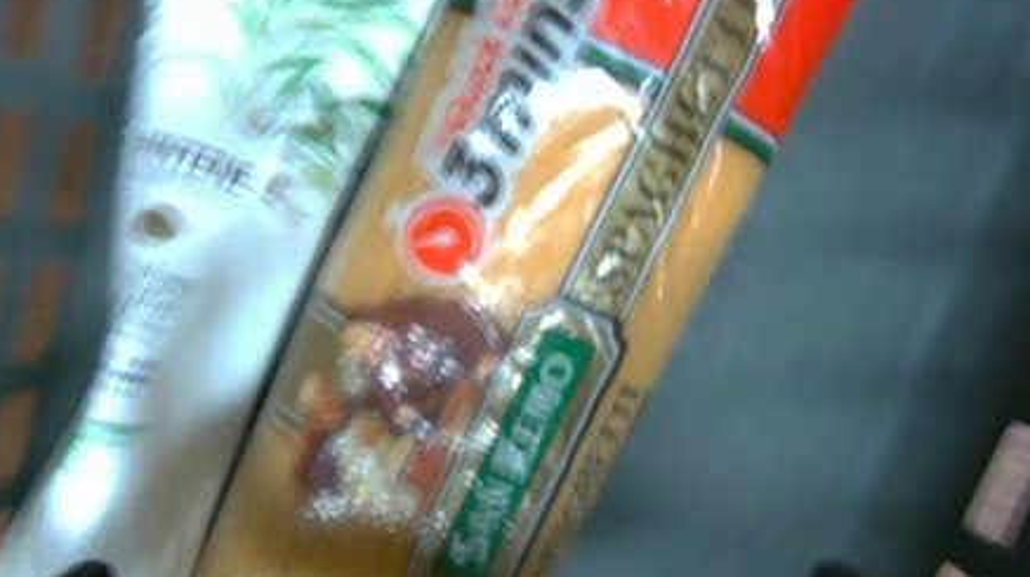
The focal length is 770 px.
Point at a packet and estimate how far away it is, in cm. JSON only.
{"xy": [625, 52], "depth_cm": 16.1}
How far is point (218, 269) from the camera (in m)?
0.173
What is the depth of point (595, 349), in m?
0.174
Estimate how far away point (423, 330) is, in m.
0.173
